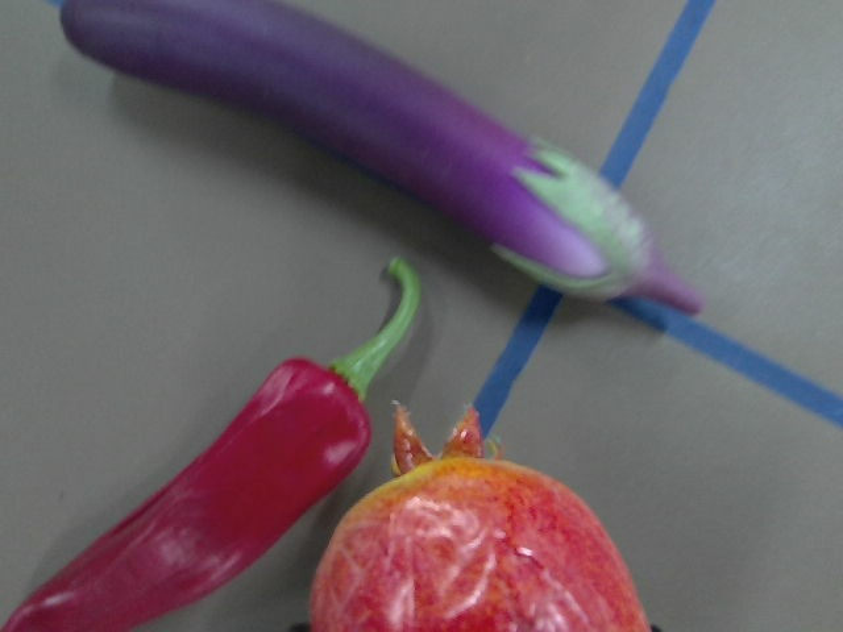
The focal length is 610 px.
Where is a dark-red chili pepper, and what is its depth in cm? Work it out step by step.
Pixel: (299, 435)
Edges: (207, 450), (283, 532)
Size in pixels = √((283 - 207)² + (532 - 450)²) = 112 px
Actual size ≈ 3.5 cm
Depth = focal length × actual size / size in pixels = 610 × 3.5 / 112 = 19.1 cm
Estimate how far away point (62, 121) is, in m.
0.243
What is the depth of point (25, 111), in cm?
24.4
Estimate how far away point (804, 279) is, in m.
0.224
